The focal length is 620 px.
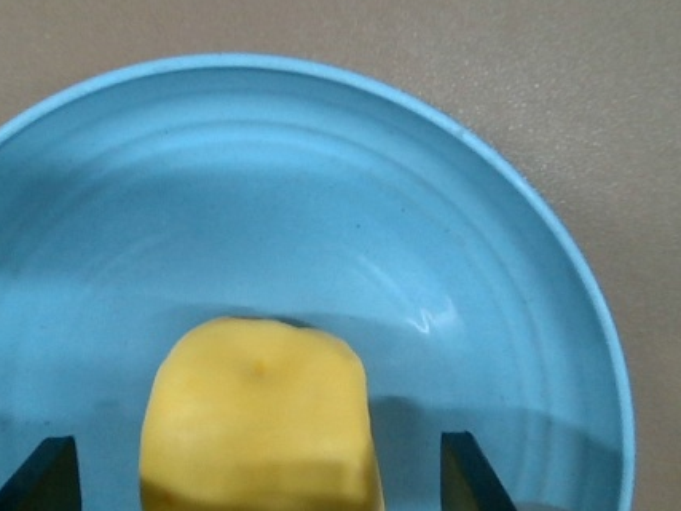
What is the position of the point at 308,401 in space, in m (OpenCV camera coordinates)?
(-0.007, 0.032, 0.136)

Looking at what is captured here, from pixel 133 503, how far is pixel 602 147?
0.528 feet

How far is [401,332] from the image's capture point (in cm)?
16.7

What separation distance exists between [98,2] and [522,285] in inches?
5.33

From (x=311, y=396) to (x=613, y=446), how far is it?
0.255ft

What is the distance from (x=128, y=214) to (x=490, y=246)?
0.312 feet

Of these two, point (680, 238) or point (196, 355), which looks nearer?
point (196, 355)

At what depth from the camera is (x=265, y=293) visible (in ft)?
0.546

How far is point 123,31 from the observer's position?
163 millimetres

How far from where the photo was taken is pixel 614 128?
16.6 cm

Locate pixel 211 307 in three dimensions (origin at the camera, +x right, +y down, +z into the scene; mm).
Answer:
(-35, 14, 167)

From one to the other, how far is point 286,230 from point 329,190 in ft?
0.051

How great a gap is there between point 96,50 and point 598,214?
14.3 centimetres

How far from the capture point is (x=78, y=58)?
0.163 m

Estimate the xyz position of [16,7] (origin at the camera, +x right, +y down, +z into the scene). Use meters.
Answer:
(-0.089, -0.068, 0.162)

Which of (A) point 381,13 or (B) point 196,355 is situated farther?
(A) point 381,13

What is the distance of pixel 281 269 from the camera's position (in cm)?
16.6

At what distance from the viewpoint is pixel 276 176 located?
6.32 inches

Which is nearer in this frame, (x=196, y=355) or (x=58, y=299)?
(x=196, y=355)

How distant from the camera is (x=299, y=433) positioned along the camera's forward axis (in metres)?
0.134

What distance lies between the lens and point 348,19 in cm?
16.3
